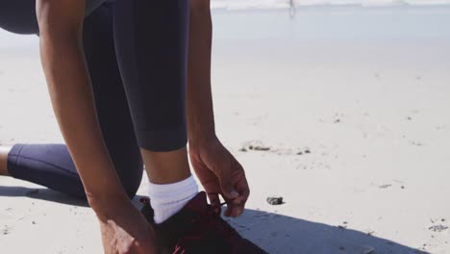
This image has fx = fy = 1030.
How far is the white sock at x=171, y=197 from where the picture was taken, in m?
1.941 m.

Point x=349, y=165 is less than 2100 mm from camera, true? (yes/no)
No.

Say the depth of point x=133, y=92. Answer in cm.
189.9 cm.

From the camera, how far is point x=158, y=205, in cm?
195.9 cm.

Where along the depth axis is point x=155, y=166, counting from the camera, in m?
1.932 m.

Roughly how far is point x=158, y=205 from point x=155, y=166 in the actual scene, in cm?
7.9 cm.

